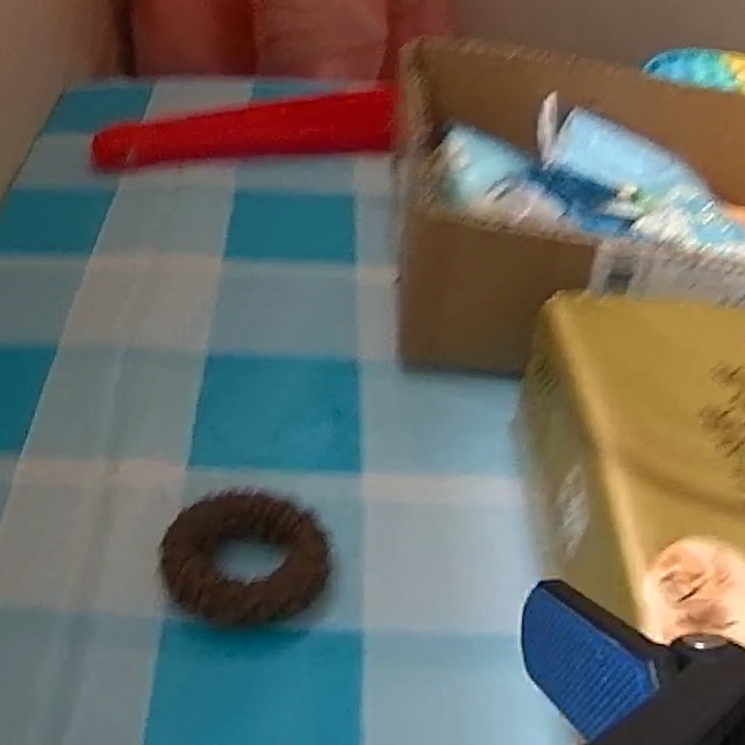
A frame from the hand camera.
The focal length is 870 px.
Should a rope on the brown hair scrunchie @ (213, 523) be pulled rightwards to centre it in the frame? yes
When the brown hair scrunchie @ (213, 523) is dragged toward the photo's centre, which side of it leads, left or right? right
